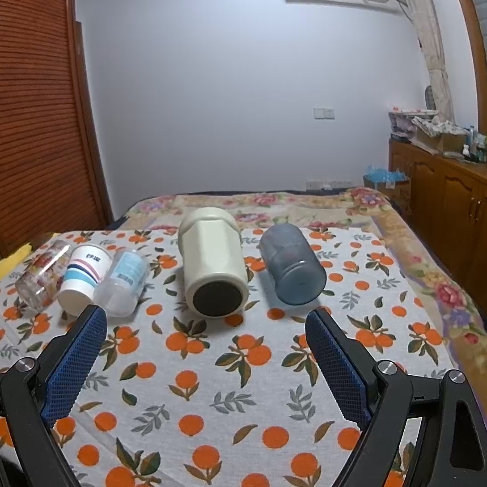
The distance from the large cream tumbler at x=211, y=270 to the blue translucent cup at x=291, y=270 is 8.7 centimeters.
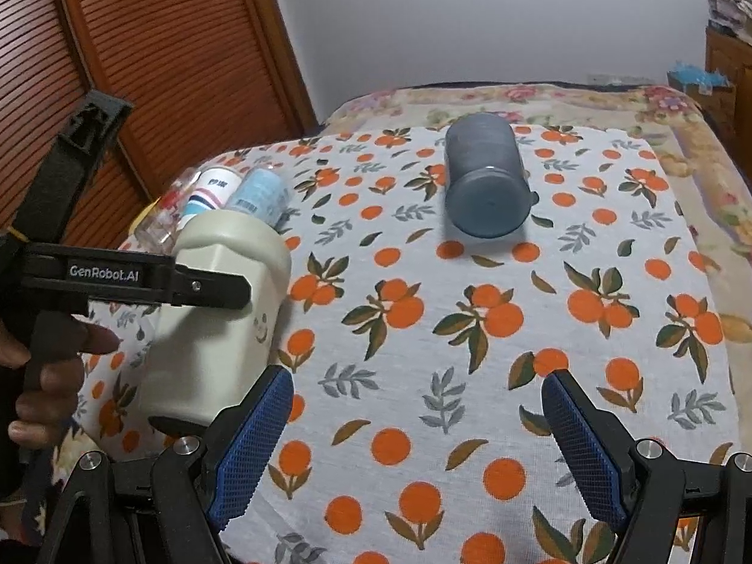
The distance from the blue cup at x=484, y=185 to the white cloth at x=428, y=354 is 11.8 centimeters.
